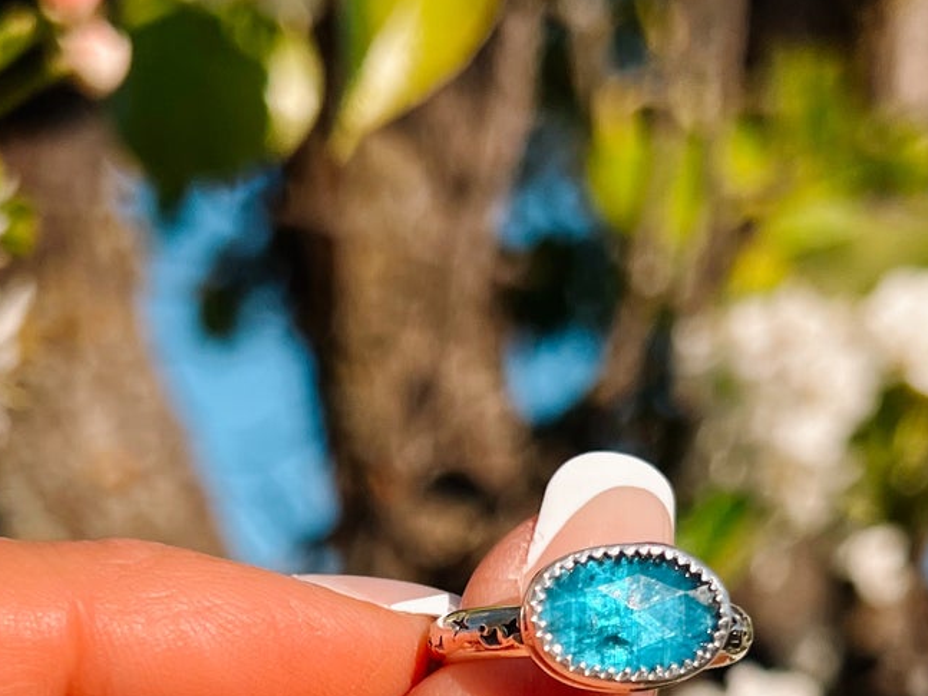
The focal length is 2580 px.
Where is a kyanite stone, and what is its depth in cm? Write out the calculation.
Pixel: (626, 614)
Edge pixels: (537, 612), (715, 620)
Size in pixels = √((715 - 537)² + (620 - 612)²) = 178 px
True size ≈ 1.2 cm
Distance = focal length × true size / size in pixels = 2580 × 1.2 / 178 = 17.4 cm
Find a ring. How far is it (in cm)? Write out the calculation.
Pixel: (610, 620)
Edge pixels: (429, 629), (745, 614)
Size in pixels = √((745 - 429)² + (629 - 614)²) = 316 px
True size ≈ 2.1 cm
Distance = focal length × true size / size in pixels = 2580 × 2.1 / 316 = 17.1 cm
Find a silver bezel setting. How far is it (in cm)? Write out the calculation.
Pixel: (631, 675)
Edge pixels: (524, 620), (750, 623)
Size in pixels = √((750 - 524)² + (623 - 620)²) = 226 px
True size ≈ 1.5 cm
Distance = focal length × true size / size in pixels = 2580 × 1.5 / 226 = 17.1 cm
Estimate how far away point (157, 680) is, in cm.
18.5
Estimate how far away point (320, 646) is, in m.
0.186
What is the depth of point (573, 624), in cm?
17.1
